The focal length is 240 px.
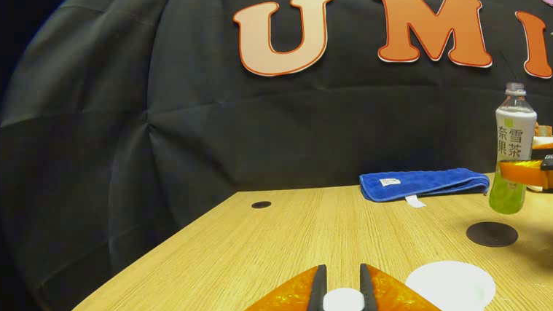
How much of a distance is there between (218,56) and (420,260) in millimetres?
796

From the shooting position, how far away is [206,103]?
717 millimetres

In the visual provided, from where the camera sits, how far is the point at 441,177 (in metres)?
0.517

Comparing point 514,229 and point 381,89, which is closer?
point 514,229

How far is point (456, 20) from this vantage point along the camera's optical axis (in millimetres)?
443

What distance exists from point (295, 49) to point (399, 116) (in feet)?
1.265

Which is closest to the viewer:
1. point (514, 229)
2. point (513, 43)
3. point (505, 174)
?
point (505, 174)

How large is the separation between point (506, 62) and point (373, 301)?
829 mm

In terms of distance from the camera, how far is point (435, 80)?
1.751 feet

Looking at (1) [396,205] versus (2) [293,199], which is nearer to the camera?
(1) [396,205]

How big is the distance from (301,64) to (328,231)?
0.516 metres

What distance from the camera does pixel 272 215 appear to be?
1.792 ft

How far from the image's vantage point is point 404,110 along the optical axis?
1.928 ft

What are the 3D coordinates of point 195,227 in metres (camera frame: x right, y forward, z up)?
(-0.201, 0.509, -0.184)

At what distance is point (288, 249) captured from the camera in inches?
14.80

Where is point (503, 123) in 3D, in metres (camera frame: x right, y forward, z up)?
(0.280, 0.189, 0.055)

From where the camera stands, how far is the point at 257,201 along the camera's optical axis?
666 mm

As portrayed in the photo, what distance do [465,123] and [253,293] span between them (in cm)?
74.3

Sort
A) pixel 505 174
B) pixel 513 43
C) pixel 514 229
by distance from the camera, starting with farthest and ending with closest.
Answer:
pixel 513 43 > pixel 514 229 > pixel 505 174

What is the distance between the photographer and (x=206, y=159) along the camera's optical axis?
76.2cm

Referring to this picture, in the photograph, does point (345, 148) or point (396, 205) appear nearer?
point (396, 205)

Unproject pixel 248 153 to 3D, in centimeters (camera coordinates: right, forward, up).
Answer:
(-9.1, 73.7, 0.8)

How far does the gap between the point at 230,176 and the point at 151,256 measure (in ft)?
1.439
